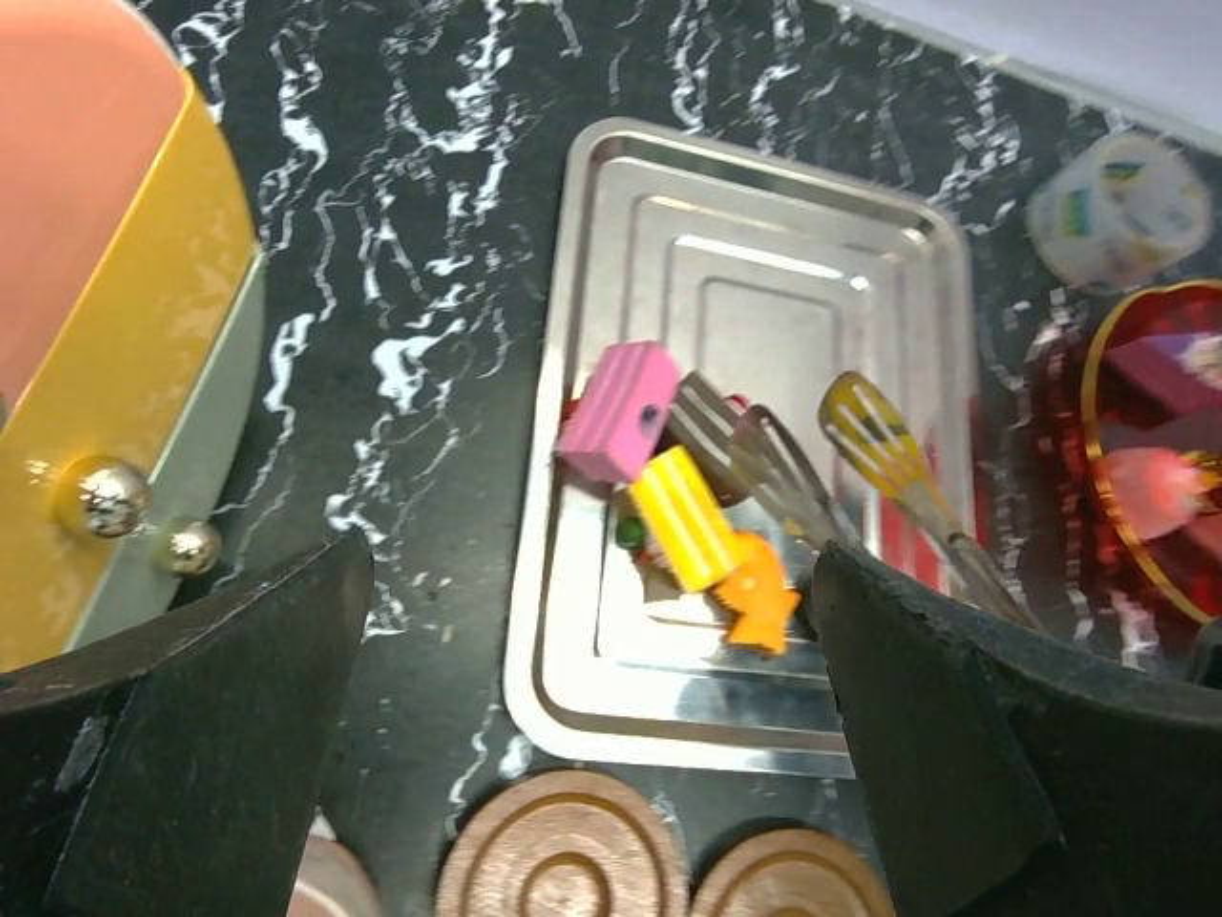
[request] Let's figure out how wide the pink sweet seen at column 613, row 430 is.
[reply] 1.7 in
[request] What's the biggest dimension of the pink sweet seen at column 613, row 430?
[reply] 2.9 in
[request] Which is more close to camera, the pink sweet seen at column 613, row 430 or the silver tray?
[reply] the pink sweet
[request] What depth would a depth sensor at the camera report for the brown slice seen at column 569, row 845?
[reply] 12.7 in
